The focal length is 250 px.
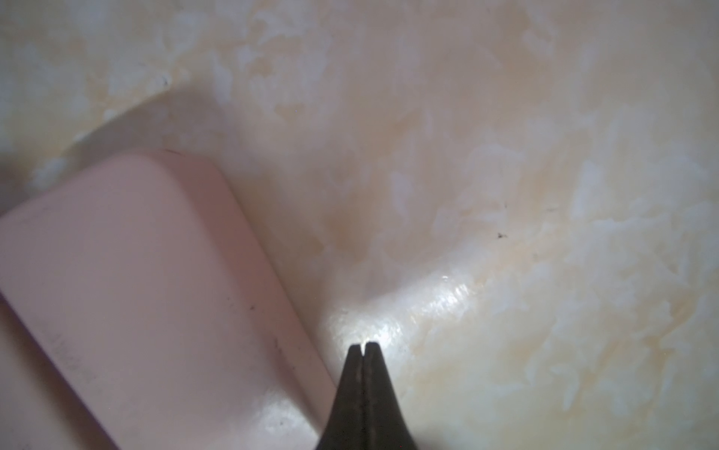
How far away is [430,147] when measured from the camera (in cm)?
10.9

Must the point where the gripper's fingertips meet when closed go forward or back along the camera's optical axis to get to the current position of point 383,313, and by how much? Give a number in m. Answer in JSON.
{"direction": "forward", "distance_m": 0.024}

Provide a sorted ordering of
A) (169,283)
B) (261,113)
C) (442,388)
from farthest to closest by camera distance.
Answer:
(442,388) → (261,113) → (169,283)

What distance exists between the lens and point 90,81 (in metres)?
0.101

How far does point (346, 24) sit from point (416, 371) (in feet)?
0.483

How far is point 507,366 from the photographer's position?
0.408 ft

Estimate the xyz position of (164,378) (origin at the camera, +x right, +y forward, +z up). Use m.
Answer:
(-0.068, 0.088, -0.051)

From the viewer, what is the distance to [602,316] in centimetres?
12.2

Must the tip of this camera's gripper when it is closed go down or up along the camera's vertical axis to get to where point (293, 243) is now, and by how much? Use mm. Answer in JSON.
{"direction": "up", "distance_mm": 42}

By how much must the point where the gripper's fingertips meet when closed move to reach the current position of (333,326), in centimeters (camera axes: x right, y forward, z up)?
(-1.3, 2.4, 0.5)

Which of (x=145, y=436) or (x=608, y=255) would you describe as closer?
(x=145, y=436)

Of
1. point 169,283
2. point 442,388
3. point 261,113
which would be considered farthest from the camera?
point 442,388

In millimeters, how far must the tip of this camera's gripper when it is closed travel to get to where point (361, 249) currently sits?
44

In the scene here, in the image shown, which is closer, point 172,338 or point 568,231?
point 172,338

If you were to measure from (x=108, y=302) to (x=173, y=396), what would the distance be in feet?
0.123

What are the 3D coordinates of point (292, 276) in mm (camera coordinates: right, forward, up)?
(-31, 115, -23)

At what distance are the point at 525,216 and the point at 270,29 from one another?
132 millimetres

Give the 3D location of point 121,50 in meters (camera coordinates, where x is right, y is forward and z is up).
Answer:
(-0.095, 0.100, 0.064)

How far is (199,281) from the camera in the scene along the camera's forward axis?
0.084 metres

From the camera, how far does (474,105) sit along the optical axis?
0.107 metres

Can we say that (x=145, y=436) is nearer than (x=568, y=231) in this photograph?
Yes

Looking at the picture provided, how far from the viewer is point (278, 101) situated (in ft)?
0.343

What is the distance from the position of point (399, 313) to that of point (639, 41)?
0.150 metres

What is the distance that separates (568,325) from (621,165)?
7.3 centimetres

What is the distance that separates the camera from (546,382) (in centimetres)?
12.6

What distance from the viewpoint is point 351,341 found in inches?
4.73

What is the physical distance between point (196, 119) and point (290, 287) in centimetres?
7.7
